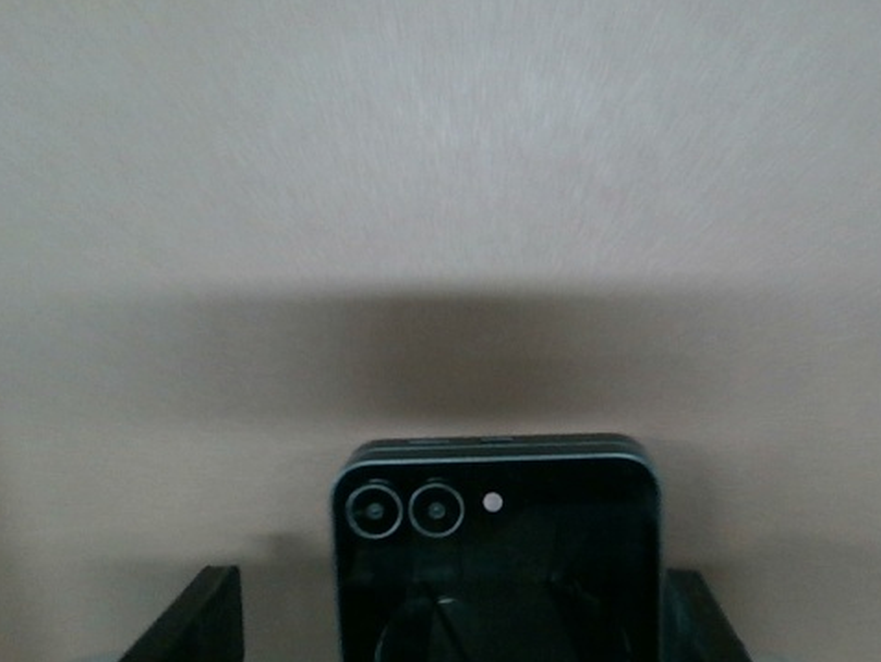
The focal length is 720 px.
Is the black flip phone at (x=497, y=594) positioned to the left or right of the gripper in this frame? Right
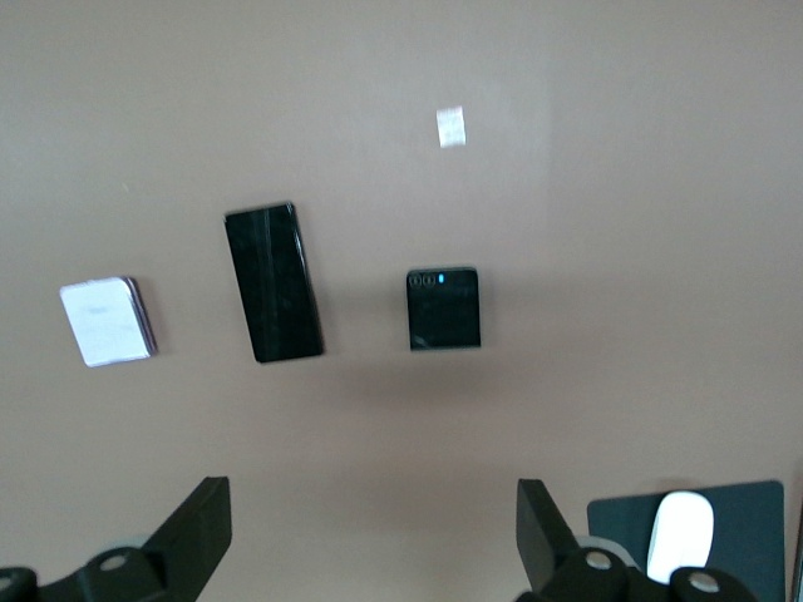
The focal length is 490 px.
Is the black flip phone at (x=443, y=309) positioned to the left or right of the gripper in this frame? Right
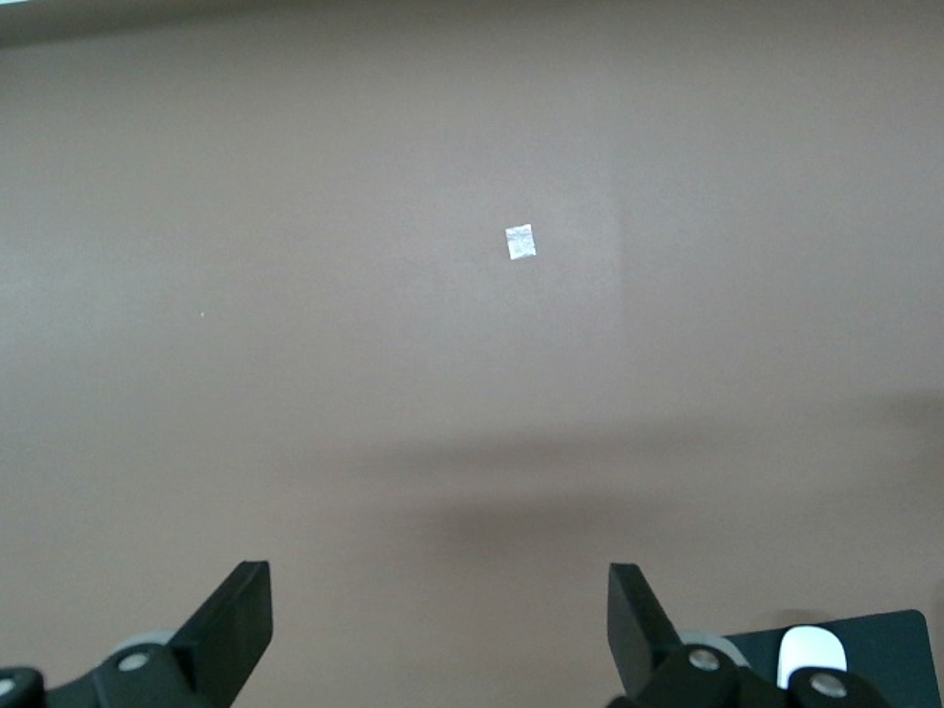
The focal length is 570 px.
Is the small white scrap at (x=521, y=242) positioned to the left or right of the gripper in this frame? Right
